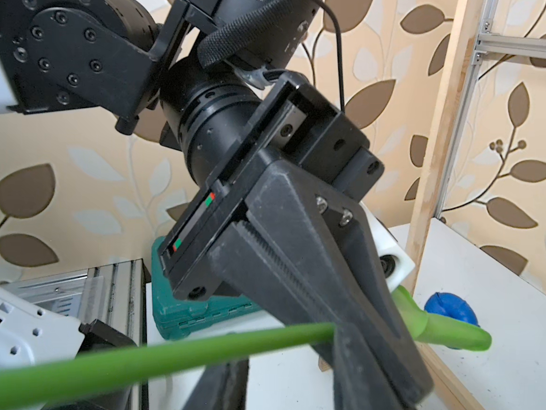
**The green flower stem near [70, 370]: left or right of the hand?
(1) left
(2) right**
(1)

